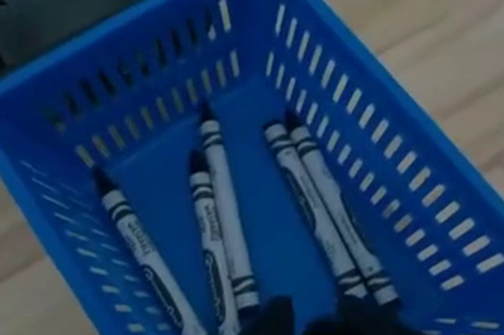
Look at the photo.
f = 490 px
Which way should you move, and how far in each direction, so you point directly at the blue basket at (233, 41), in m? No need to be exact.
left: 0.03, up: 0.06

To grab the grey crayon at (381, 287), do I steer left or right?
right

